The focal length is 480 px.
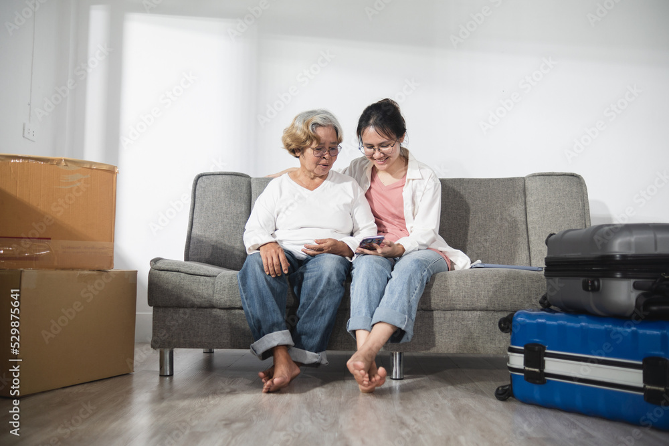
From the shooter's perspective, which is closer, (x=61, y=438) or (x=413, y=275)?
(x=61, y=438)

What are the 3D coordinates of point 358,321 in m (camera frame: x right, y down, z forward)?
(0.07, 0.31, 1.51)

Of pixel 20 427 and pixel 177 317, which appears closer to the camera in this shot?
pixel 20 427

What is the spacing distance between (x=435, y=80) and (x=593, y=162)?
3.16 feet

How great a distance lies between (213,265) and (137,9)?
5.41 feet

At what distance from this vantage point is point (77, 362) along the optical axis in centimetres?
155

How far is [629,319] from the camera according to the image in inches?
47.5

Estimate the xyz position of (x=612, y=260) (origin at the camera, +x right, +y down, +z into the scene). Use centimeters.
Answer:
(70, 9, 121)

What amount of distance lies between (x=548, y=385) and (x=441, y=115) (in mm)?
1703

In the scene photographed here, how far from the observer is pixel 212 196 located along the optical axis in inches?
87.5

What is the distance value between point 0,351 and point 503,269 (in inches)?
63.5

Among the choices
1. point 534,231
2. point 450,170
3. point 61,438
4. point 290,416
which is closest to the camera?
point 61,438

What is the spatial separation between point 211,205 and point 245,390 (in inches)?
37.7

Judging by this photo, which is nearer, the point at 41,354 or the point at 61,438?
the point at 61,438

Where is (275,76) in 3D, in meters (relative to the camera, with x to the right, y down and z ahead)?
(-0.33, -0.83, 2.72)

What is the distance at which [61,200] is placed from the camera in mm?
1534

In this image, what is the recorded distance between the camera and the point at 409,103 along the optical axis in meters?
2.68

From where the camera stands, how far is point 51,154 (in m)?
2.61

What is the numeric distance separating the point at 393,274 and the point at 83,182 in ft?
3.47

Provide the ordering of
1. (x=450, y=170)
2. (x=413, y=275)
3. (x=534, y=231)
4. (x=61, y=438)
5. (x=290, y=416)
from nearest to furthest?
(x=61, y=438), (x=290, y=416), (x=413, y=275), (x=534, y=231), (x=450, y=170)

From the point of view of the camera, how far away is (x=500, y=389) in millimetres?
1428

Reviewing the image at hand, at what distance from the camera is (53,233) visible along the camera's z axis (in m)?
1.52

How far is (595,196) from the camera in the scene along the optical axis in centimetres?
261
